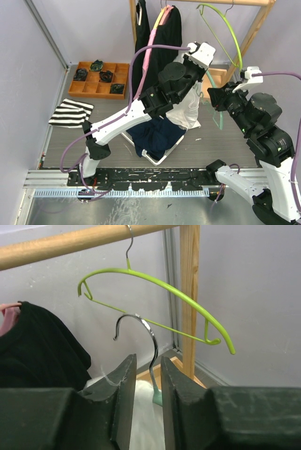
Operator: Camera-to-point (64,273) range?
Robot: The picture puts point (64,273) at a depth of 51.1 cm.
Operator: Camera-to-wooden clothes rail at pixel (71,244) range?
Robot: The wooden clothes rail at pixel (71,244) is at a depth of 26.9 cm.
Operator: I want to know how far point (72,359) is from the camera.
Robot: In this image, the depth of point (72,359) is roughly 47.2 cm.
Operator: Give the range difference of point (222,233) relative to point (11,377).
Robot: With point (11,377) set to zero depth, point (222,233) sits at 21.4 cm.
Operator: Range to point (224,242)?
Robot: The distance from the camera to point (224,242) is 48.8 cm.
Operator: How far is point (55,384) from me, looking through this camera?
Robot: Relative to the camera, point (55,384) sits at a depth of 37.9 cm.
Operator: From the camera, how far is point (87,262)?
Robot: Point (87,262) appears at a camera distance of 53.4 cm.
